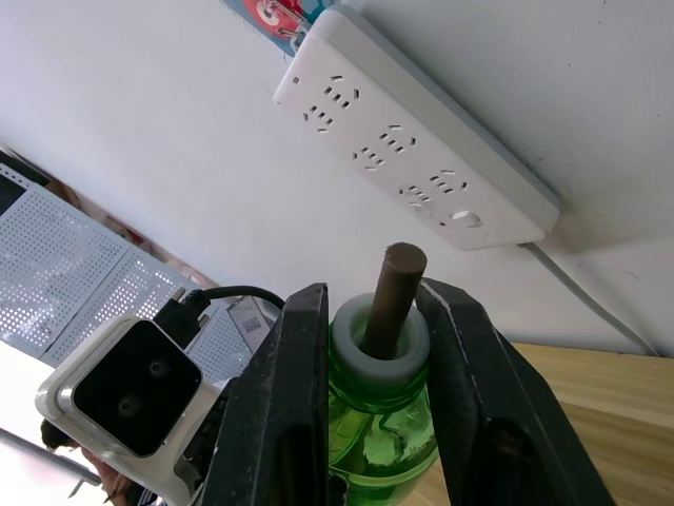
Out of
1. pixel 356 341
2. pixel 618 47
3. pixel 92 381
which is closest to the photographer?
pixel 356 341

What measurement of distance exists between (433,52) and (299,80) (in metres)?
0.08

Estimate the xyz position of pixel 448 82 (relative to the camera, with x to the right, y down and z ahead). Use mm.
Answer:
(67, -99, 244)

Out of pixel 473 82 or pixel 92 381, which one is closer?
pixel 92 381

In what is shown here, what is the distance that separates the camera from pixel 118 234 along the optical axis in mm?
1195

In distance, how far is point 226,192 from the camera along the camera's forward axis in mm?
562

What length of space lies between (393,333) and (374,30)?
0.20m

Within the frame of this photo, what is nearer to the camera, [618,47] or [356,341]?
[356,341]

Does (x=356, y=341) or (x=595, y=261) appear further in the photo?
(x=595, y=261)

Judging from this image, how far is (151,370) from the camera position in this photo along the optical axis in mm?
161

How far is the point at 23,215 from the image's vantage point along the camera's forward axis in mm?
1122

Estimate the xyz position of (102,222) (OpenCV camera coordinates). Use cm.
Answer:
(-67.9, -7.7, 119.0)

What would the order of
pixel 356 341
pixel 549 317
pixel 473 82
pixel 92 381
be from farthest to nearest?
pixel 549 317 → pixel 473 82 → pixel 92 381 → pixel 356 341

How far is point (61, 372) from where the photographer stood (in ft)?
0.48

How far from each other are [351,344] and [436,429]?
24 mm

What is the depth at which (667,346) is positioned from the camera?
35.7 centimetres

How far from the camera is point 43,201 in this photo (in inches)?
44.66

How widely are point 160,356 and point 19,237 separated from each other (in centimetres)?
125.3

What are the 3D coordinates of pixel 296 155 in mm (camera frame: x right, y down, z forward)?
(-38, -90, 394)

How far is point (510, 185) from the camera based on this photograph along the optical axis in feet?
0.81

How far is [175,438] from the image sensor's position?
163mm

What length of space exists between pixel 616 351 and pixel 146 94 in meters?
0.55

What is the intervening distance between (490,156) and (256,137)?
24.2cm
